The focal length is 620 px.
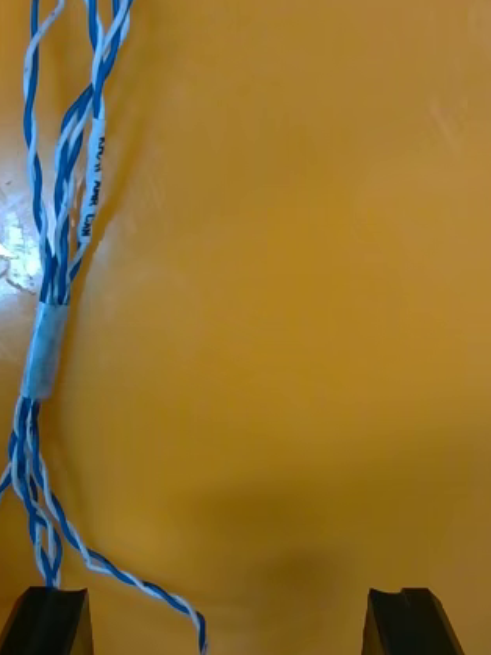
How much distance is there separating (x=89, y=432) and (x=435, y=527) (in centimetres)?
7.2

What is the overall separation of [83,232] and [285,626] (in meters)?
0.091

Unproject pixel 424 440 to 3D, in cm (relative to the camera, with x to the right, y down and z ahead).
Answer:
(3.4, 2.1, 11.9)

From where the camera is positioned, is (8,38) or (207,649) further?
(207,649)

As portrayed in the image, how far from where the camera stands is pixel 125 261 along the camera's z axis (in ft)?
0.388

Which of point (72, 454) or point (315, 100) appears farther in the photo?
point (72, 454)

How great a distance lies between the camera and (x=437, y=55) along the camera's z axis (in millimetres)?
105

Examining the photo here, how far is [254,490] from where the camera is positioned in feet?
0.412

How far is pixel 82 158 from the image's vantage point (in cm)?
11.2

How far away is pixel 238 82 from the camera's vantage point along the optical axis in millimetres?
109

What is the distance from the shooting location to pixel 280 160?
4.38 inches

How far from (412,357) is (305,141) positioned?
0.044 metres

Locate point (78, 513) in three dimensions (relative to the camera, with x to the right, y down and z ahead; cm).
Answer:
(-3.5, 4.0, 13.1)

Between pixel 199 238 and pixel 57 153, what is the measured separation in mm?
30

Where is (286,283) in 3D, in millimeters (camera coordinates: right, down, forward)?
(8, -8, 116)

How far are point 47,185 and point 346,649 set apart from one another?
11.2 centimetres

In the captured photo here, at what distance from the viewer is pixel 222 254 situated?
0.381 ft

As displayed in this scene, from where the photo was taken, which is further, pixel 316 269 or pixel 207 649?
pixel 207 649

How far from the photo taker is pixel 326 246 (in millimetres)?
114

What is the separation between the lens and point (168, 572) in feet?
0.433

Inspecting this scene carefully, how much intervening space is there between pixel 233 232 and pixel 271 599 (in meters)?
0.077
